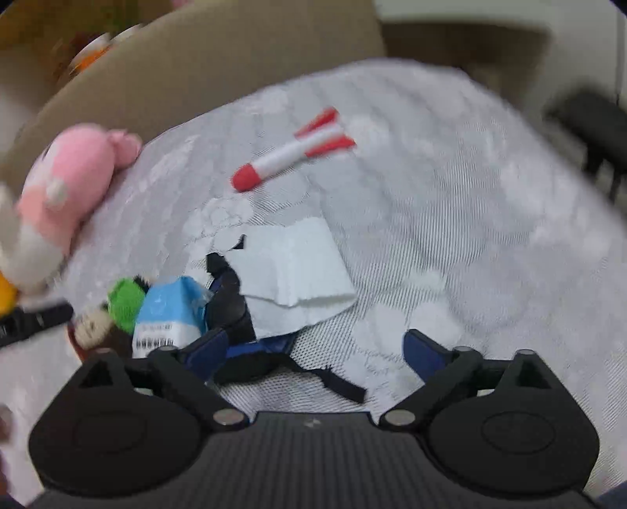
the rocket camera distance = 37.3 cm.
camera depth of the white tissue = 26.5 cm.
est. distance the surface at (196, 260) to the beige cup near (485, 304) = No beige cup visible.
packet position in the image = (169, 313)
